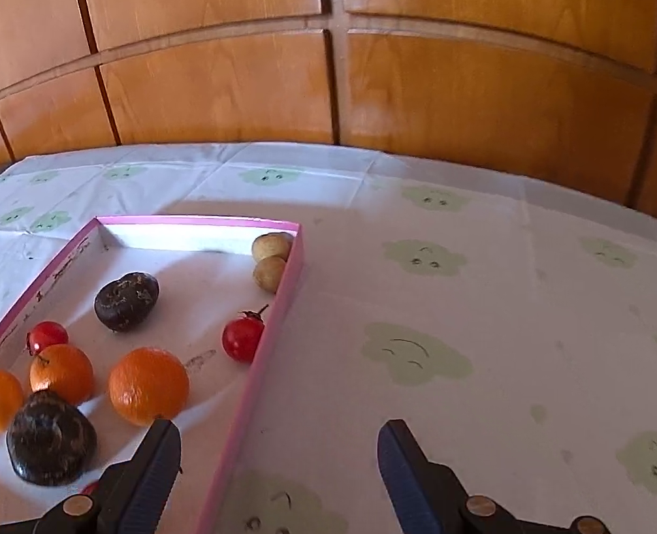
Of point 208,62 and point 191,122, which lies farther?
point 191,122

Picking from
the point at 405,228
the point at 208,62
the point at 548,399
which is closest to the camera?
the point at 548,399

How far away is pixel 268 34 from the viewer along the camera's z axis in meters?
0.425

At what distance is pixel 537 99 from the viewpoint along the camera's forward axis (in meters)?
0.379

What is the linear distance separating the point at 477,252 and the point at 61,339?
31.0cm

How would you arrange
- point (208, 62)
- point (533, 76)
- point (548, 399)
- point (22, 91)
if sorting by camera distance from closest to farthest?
point (548, 399), point (533, 76), point (208, 62), point (22, 91)

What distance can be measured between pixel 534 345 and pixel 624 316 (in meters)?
0.103

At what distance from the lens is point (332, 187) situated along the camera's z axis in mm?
386

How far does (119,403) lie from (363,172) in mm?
324

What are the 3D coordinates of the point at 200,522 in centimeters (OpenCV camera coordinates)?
(-4.8, 9.8, 12.6)

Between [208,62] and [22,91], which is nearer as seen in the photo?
[208,62]

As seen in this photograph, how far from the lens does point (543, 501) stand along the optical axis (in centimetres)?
15.4

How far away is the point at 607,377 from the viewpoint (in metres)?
0.211

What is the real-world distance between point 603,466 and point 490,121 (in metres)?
0.371

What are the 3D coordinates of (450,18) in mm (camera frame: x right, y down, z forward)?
(137, -268, 357)

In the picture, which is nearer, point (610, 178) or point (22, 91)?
point (610, 178)

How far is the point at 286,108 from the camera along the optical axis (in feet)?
1.586

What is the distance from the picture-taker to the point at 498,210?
358 millimetres

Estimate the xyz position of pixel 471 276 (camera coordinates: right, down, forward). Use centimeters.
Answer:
(10.6, 0.5, 28.6)

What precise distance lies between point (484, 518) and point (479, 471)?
124 mm

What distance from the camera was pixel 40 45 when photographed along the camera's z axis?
488mm

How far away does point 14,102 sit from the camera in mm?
582

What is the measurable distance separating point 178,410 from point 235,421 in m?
0.037
